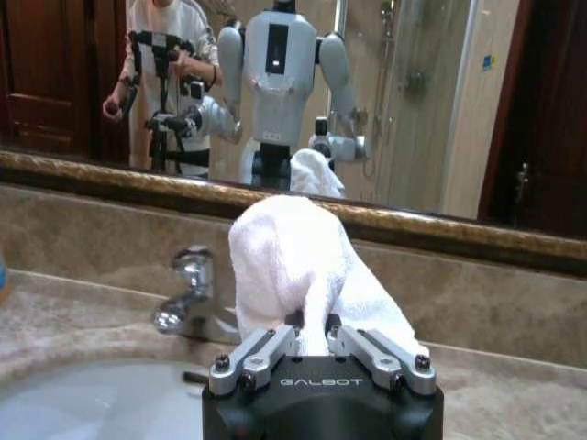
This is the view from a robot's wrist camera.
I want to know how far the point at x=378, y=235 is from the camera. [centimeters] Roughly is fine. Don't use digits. fifty centimetres
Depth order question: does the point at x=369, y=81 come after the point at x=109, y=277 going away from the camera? yep
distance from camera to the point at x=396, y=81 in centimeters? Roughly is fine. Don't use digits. two hundred forty-nine centimetres
